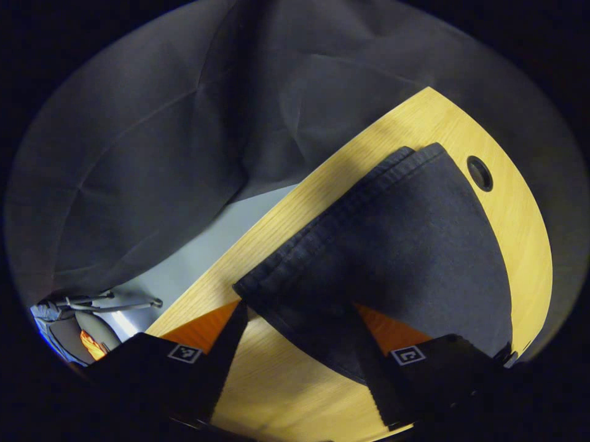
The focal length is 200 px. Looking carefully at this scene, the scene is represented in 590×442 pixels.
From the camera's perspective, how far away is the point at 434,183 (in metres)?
0.15

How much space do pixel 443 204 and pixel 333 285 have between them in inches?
5.23

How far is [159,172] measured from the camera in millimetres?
436

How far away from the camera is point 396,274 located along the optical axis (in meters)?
0.14

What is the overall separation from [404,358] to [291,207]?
0.422ft

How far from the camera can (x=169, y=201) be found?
557 mm

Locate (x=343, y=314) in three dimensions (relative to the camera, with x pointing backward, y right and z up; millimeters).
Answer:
(-134, 38, -83)

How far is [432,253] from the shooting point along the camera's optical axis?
0.14 metres

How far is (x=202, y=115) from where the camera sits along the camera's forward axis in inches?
14.95

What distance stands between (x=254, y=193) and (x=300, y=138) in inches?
15.98

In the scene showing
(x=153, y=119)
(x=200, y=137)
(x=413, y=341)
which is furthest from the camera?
(x=200, y=137)

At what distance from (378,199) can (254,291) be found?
12.2 cm

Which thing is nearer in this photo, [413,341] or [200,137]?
[413,341]

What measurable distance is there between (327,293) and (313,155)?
26.07 inches

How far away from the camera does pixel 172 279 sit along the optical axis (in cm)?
91.7

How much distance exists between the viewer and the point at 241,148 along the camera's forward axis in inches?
24.53

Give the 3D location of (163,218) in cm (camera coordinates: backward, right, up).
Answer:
(-59.9, -47.9, 1.2)

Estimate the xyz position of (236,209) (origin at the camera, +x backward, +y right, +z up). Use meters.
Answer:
(-0.974, -0.301, 0.067)

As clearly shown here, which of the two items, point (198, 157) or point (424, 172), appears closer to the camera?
point (424, 172)

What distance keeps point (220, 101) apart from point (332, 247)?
0.48m

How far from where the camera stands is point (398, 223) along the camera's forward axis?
0.14 metres

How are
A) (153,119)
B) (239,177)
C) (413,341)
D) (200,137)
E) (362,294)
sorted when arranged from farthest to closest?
(239,177), (200,137), (153,119), (362,294), (413,341)

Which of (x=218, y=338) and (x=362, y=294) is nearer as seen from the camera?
(x=218, y=338)
